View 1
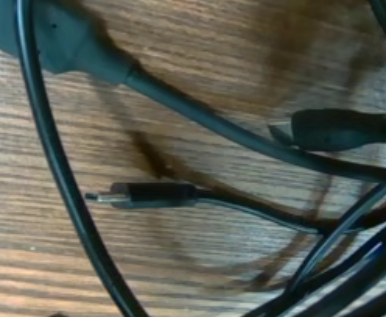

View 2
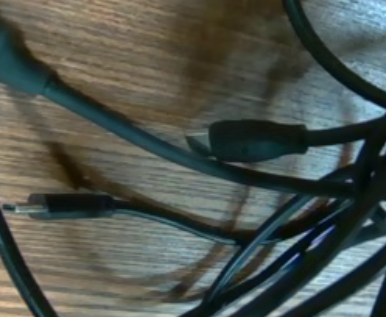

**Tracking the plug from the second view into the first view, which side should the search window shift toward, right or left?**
right

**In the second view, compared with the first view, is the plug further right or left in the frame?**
left

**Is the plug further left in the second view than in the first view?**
yes

